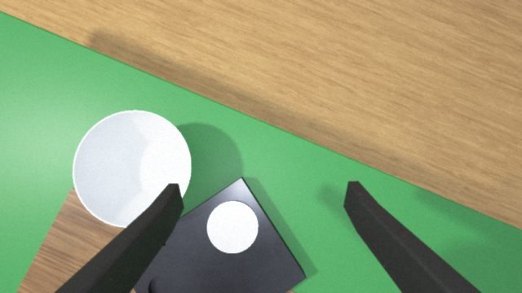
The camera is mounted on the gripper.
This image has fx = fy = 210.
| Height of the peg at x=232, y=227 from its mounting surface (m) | 0.007 m |
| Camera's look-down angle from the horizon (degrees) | 85° |
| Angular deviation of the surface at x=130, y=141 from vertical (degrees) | 38° |
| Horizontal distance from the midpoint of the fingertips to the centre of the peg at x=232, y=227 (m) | 0.049 m |
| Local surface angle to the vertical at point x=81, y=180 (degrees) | 18° |
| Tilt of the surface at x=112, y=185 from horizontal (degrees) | 54° |
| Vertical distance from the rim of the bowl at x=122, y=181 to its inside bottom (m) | 0.038 m |
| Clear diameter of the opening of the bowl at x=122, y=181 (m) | 0.097 m |
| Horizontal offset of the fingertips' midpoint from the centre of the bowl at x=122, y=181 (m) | 0.110 m |
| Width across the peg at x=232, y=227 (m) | 0.047 m |
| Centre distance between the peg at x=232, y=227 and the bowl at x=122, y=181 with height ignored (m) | 0.100 m |
